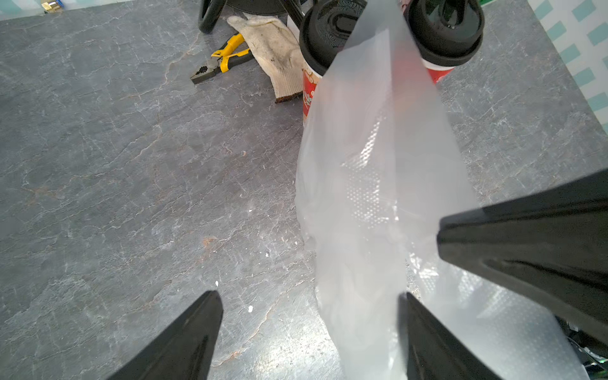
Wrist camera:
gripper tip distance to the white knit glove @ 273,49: 40.1 cm
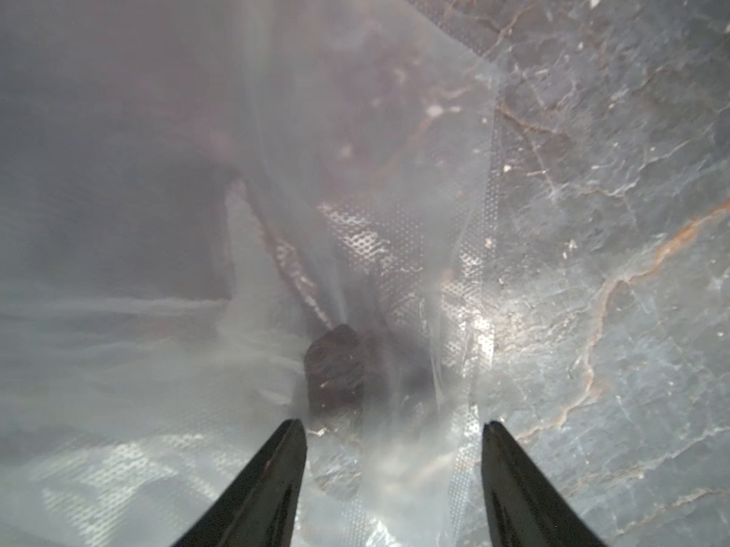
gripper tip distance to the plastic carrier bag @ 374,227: 6.4 cm
